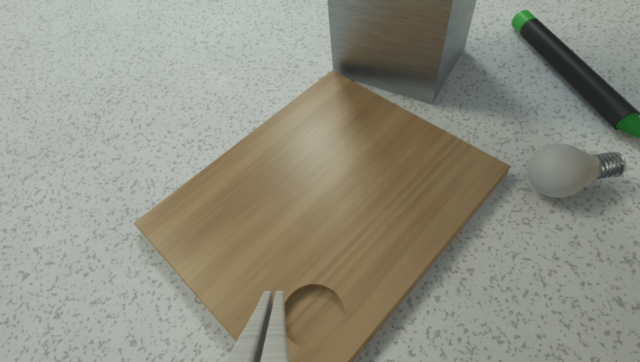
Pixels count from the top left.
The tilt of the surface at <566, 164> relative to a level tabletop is 25°.
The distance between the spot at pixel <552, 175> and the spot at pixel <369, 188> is 0.094 meters.
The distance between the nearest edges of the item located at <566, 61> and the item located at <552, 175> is 0.032 meters.
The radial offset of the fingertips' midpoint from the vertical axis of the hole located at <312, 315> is 0.021 meters.
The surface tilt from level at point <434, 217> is 0°.
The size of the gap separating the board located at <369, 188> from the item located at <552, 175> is 0.008 meters.
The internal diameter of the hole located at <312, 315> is 0.030 meters.
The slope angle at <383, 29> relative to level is 90°.
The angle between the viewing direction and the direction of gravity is 36°.
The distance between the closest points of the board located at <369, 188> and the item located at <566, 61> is 0.076 meters.
